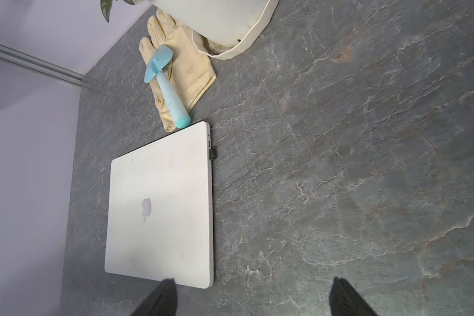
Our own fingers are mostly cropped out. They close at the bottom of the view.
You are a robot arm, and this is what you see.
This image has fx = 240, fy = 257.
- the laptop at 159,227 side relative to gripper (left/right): left
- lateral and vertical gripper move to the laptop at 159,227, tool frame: left: 5.9 in, down: 6.7 in
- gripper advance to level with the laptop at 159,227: 9.0 in
